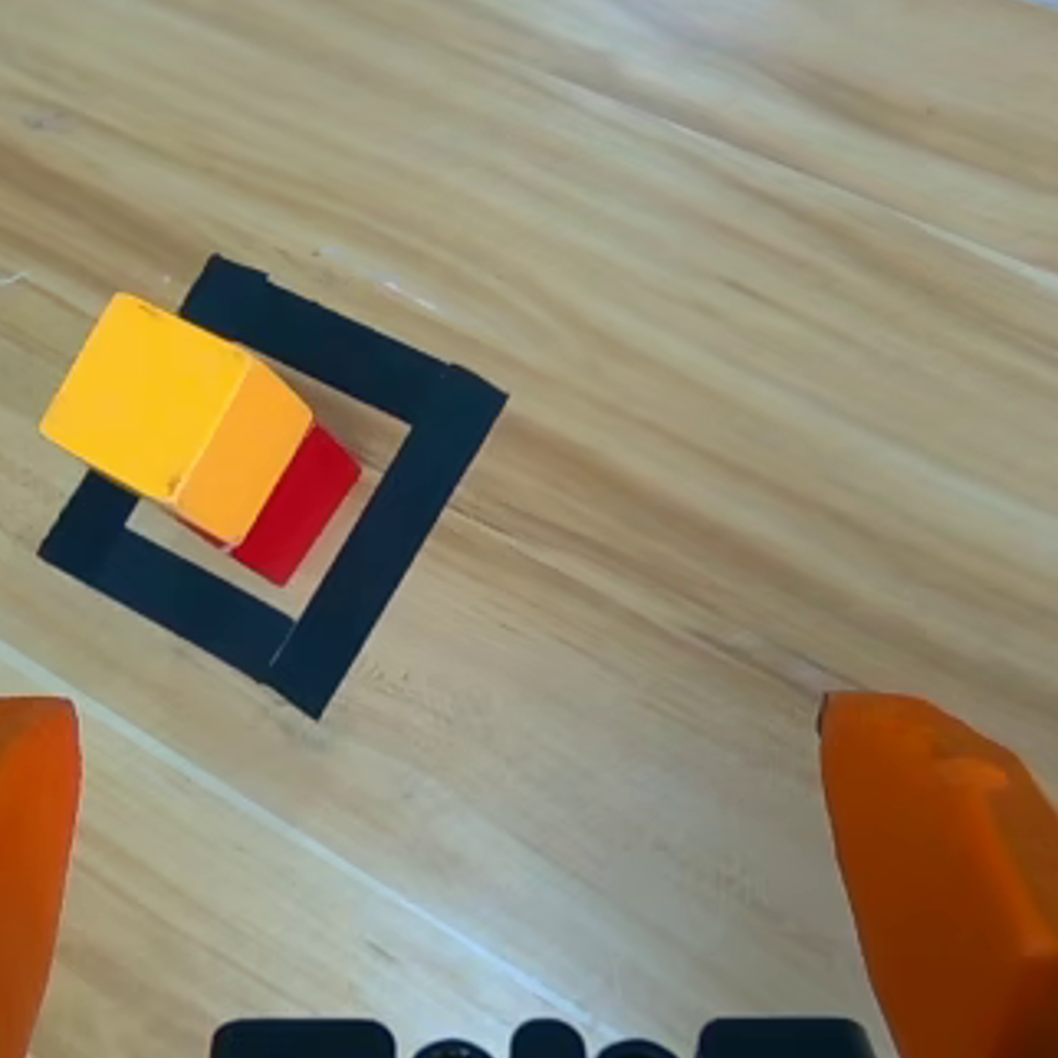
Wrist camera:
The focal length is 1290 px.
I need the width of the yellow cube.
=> 5.2 cm
